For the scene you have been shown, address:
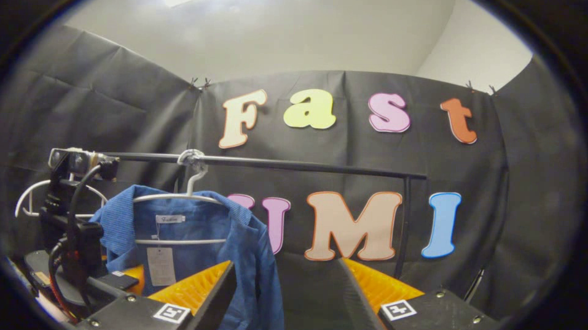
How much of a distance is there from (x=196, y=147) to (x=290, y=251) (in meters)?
0.799

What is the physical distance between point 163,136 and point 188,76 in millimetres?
810

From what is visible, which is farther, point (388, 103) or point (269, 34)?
point (269, 34)

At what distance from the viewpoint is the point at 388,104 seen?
842 mm

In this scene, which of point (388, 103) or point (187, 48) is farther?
point (187, 48)

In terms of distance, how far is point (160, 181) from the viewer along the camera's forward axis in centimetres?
78.5

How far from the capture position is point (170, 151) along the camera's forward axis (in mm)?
884

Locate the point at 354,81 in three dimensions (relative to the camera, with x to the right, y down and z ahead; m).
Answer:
(0.330, -0.518, 0.940)

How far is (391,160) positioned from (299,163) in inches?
21.58

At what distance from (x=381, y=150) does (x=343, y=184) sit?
0.240 m

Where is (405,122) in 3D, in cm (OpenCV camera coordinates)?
(52.1, -23.7, 79.0)

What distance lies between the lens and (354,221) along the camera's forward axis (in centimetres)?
67.0

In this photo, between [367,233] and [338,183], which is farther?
[338,183]

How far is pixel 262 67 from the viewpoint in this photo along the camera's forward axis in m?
1.272

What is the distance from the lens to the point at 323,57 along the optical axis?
1.213 meters

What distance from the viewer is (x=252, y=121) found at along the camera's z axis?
973mm

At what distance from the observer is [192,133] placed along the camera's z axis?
3.450ft

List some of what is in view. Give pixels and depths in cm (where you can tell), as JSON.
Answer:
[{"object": "black upright post", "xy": [404, 226], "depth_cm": 38.1}, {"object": "plain off-white room wall", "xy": [321, 23]}, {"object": "thin black metal rail", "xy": [290, 166], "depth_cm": 36.7}, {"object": "black cloth wall", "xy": [124, 109]}]
